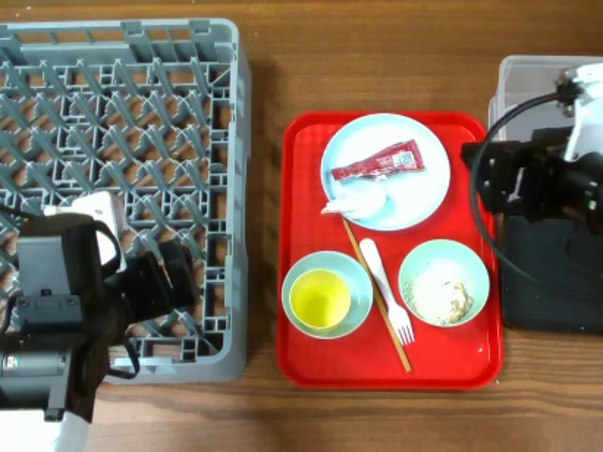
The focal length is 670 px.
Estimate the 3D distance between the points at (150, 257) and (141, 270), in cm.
1.7
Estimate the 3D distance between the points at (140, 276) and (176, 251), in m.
0.043
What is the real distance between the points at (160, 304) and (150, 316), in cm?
1.7
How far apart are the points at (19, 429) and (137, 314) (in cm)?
20.0
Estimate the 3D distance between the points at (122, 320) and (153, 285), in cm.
5.5
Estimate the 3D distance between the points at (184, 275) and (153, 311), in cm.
4.6
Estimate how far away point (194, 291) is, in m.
0.667
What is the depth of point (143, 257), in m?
0.638
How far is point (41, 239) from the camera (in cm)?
50.9
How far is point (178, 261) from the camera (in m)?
0.662
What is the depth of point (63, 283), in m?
0.519
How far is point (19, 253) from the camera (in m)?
0.511
